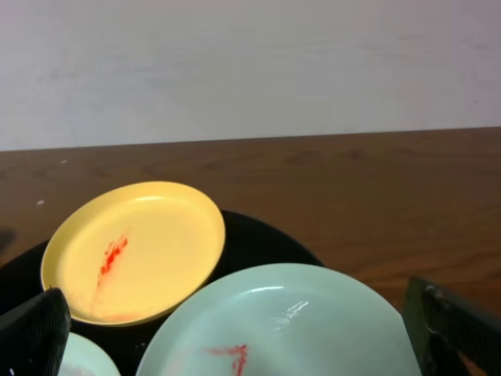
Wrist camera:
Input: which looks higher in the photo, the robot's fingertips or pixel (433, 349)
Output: the robot's fingertips
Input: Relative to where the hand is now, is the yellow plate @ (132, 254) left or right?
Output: left
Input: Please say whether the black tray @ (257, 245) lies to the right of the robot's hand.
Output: yes
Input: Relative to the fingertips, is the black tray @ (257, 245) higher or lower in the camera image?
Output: higher
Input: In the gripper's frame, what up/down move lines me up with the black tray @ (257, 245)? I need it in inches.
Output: 5 in down
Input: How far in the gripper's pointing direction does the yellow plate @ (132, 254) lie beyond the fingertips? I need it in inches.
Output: 9 in
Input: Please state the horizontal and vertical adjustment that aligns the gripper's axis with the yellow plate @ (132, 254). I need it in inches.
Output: 4 in left / 6 in down
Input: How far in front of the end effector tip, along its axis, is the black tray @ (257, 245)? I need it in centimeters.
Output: 22 cm
